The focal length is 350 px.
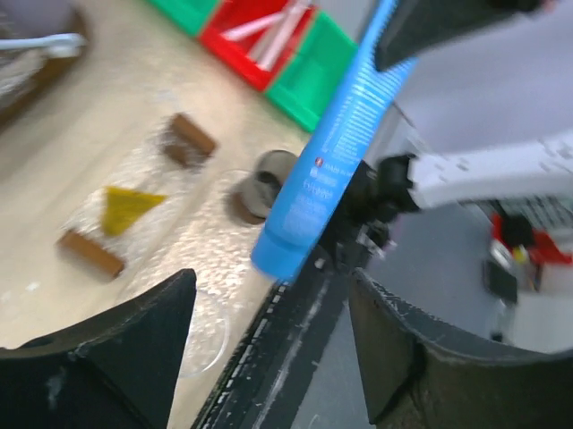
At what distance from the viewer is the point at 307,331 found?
20.11 inches

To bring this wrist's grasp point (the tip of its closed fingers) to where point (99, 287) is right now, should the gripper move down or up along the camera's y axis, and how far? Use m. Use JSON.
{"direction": "down", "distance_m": 0.052}

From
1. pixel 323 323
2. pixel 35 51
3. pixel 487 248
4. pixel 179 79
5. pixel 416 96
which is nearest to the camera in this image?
pixel 35 51

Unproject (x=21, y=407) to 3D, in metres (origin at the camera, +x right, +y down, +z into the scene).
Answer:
(-0.043, 0.030, 0.055)

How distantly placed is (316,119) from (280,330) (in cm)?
33.1

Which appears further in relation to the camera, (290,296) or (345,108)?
(290,296)

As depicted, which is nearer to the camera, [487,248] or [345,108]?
[345,108]

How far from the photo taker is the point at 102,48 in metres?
0.440

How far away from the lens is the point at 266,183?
17.89 inches

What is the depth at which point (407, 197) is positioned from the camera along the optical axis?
48.3 centimetres

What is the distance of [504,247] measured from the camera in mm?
833

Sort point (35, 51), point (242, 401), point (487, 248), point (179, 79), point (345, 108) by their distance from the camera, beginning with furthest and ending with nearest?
point (487, 248), point (179, 79), point (242, 401), point (35, 51), point (345, 108)

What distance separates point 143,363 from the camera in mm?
92

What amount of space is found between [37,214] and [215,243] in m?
0.200

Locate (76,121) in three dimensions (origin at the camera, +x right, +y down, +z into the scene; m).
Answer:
(-0.252, -0.113, 0.405)

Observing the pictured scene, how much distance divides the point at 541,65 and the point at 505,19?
545 mm

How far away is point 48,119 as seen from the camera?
0.389 metres

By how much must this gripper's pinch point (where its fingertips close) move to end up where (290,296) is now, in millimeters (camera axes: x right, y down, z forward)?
(7, 91, 364)

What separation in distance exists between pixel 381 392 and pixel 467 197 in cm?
42.3

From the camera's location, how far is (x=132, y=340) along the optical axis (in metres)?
0.086

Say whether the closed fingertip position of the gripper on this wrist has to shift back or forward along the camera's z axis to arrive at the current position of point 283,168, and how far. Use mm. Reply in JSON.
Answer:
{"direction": "forward", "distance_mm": 298}

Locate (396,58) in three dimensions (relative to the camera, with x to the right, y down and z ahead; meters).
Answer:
(0.046, -0.069, 0.150)

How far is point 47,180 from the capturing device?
0.376 metres

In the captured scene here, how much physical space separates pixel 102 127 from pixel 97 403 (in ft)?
1.391

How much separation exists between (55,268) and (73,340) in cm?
35.4

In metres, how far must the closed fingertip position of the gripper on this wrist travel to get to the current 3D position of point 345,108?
0.081

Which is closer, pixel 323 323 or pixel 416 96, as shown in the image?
pixel 323 323
